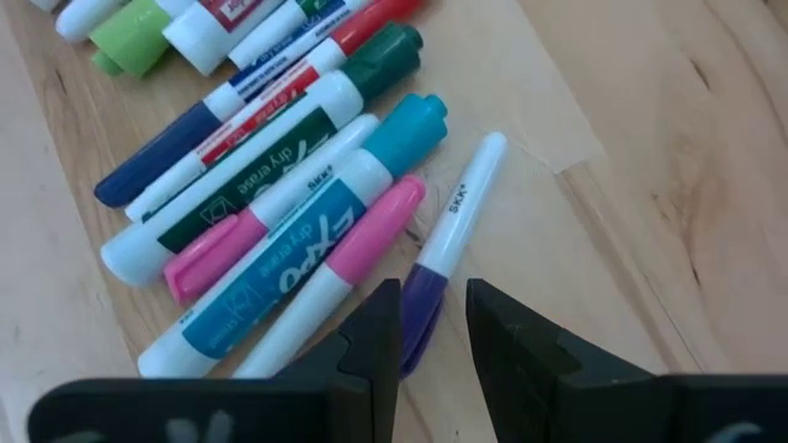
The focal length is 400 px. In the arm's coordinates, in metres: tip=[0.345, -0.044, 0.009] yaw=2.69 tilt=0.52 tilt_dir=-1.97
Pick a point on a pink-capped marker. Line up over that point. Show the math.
Pink-capped marker: at (342, 271)
Where the gripper would land: (431, 290)
Gap right in the image ≈ -0.027 m
Gap up in the image ≈ 0.006 m
Image right, in the arm's axes = (cos(yaw), sin(yaw)) = (cos(2.69), sin(2.69)) = (-0.900, 0.436)
Image up, in the arm's axes = (-sin(yaw), cos(yaw)) = (-0.436, -0.900)
Move = gap right * image right + gap up * image up = -0.027 * (-0.900, 0.436) + 0.006 * (-0.436, -0.900) = (0.022, -0.017) m
New position = tip + move = (0.345, -0.044) + (0.022, -0.017) = (0.367, -0.061) m
Distance to move = sqrt(0.022^2 + (-0.017)^2) = 0.028 m
Lined up before the move (within 0.02 m)? 0.028 >= 0.02, so no
